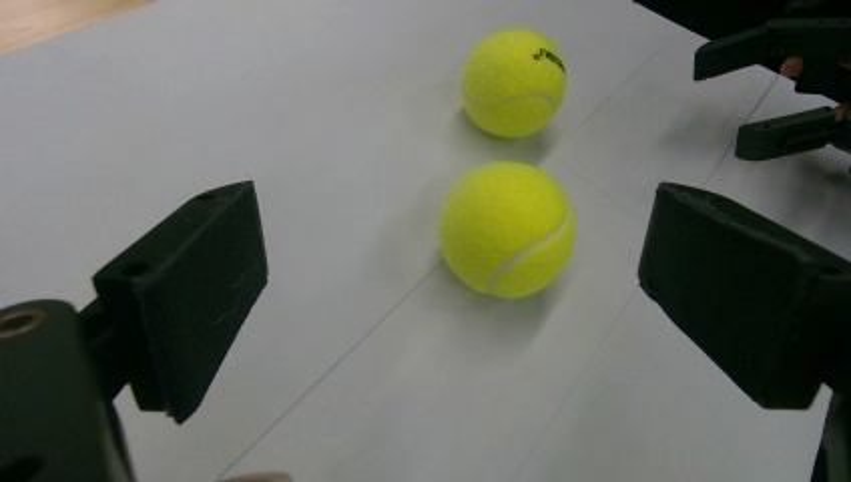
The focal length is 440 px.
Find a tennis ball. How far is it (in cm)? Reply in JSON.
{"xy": [506, 217], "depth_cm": 18.8}
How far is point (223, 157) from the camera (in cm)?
25.9
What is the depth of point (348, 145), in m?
0.277
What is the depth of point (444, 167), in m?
0.279
